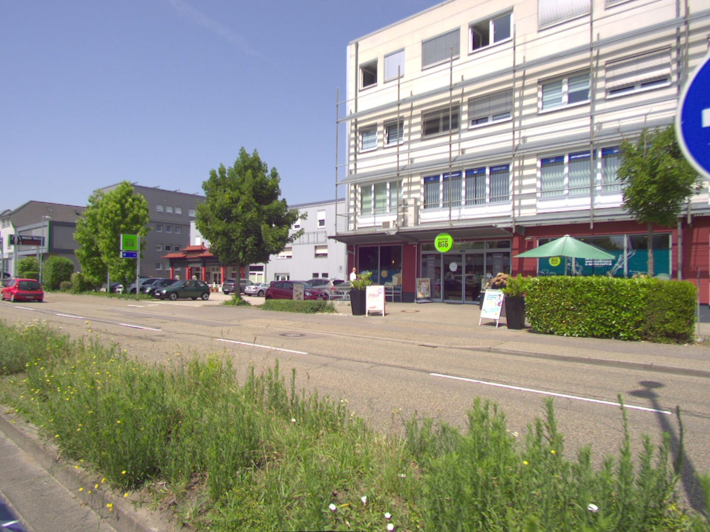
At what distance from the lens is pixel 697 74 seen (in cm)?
164

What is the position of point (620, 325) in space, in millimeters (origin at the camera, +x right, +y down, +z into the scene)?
(6538, 1422, 11411)

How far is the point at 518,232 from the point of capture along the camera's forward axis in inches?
724

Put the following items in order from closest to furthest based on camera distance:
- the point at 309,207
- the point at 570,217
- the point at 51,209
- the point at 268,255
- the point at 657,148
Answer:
the point at 657,148 → the point at 570,217 → the point at 268,255 → the point at 309,207 → the point at 51,209

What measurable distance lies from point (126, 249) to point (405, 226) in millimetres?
18261

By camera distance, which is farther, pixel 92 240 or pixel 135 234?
pixel 92 240

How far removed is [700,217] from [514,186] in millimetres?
6267

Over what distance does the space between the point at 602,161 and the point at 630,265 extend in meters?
3.98

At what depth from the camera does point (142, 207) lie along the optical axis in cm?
2985

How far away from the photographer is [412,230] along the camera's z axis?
68.6 ft

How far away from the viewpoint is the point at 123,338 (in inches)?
429

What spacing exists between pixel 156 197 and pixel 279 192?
4992 centimetres

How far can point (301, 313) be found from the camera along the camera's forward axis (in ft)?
60.0

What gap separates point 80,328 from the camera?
1315 centimetres

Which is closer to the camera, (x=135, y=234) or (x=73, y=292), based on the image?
(x=135, y=234)

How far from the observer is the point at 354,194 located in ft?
80.1

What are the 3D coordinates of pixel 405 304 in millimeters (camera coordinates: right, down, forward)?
(2509, 1871, 22325)

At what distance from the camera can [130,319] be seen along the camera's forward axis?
55.8ft

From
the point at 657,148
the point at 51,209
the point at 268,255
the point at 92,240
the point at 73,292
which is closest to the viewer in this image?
the point at 657,148

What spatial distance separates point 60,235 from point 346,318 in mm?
49702

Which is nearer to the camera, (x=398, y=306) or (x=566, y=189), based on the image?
(x=566, y=189)

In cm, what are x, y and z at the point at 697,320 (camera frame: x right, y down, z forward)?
(795, 123, 1089)

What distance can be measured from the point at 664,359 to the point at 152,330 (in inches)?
500
